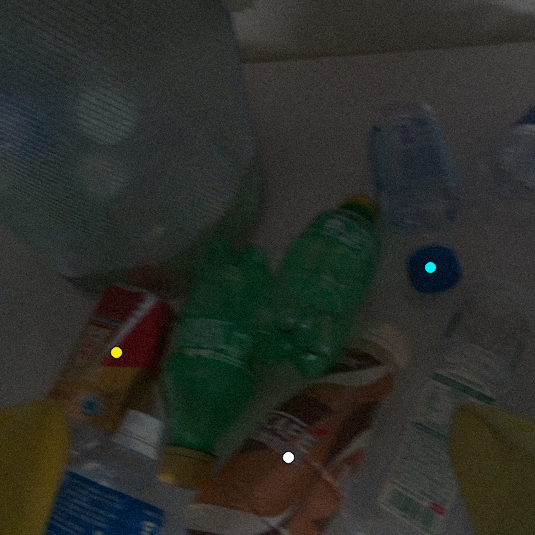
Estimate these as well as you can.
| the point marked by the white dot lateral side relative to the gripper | right |
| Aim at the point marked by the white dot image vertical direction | down |
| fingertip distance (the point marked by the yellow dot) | 20 centimetres |
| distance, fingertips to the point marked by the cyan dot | 22 centimetres |
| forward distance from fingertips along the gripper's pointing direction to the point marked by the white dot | 8 centimetres |
